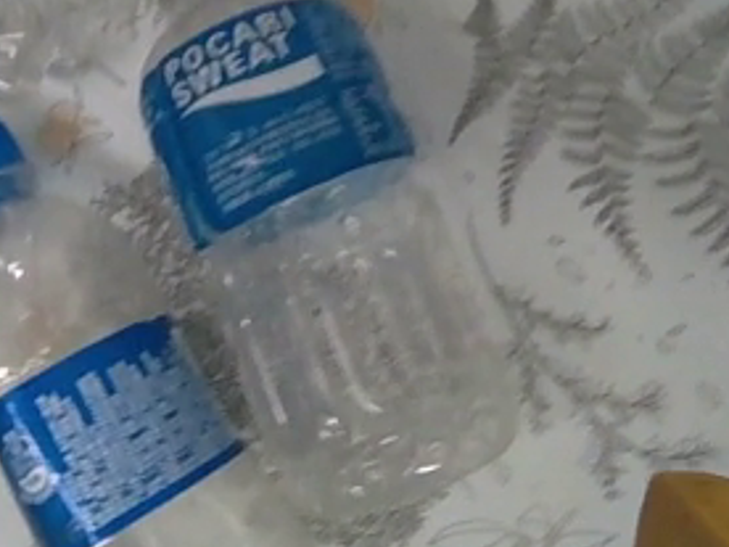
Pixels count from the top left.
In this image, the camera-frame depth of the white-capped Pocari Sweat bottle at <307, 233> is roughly 24.5 centimetres.
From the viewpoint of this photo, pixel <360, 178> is 24.7 centimetres away.
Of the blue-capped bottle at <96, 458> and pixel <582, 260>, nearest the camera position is the blue-capped bottle at <96, 458>.
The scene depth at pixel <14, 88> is 28.1 centimetres.
